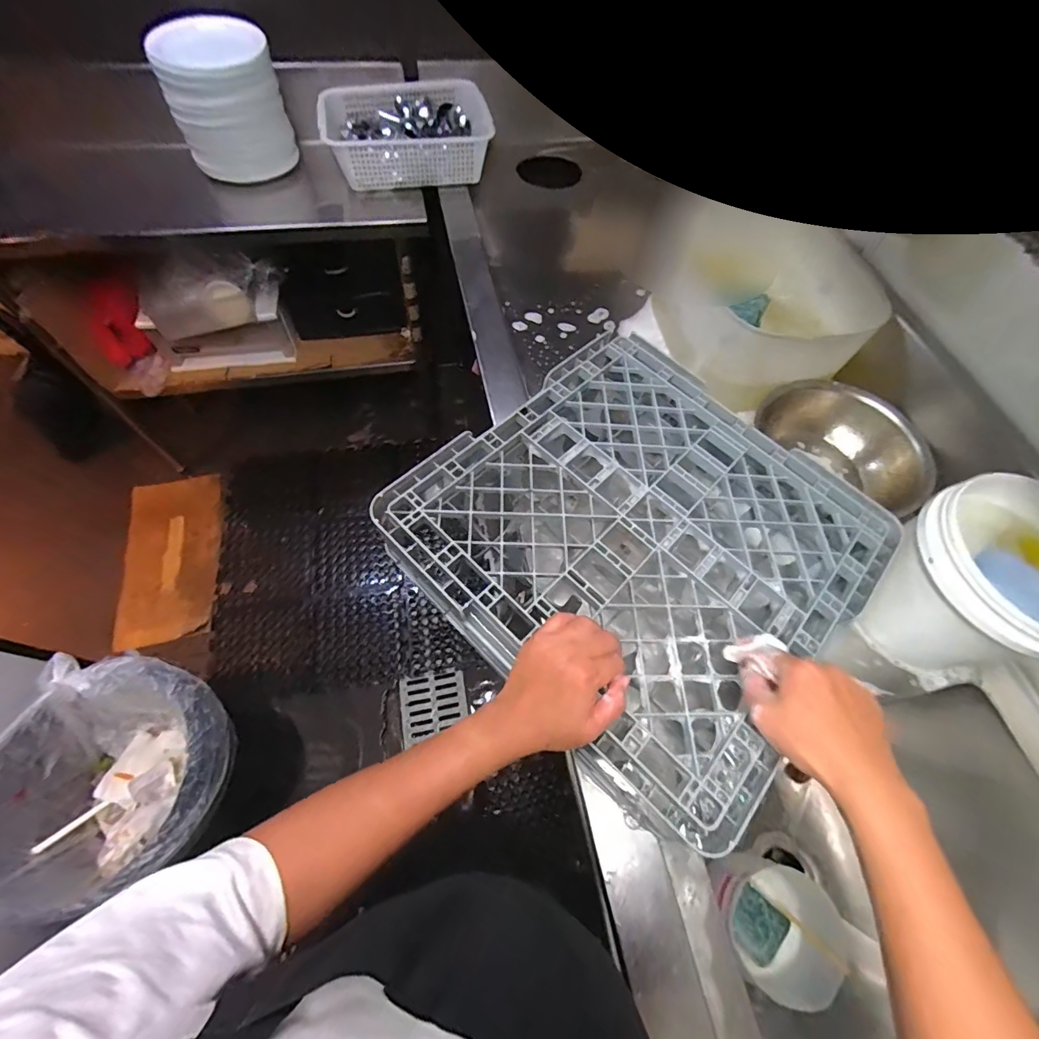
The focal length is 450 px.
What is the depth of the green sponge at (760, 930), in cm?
69.3
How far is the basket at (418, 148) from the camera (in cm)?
110.0
